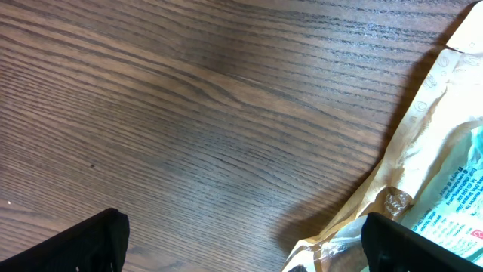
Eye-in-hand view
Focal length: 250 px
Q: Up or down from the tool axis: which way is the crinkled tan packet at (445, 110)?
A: up
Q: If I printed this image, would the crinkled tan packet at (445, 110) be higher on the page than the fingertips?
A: yes
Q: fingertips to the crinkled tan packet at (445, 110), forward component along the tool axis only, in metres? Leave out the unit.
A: 0.059
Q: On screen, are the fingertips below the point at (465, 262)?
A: no
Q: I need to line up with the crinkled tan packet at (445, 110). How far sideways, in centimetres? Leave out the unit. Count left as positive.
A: -11.5
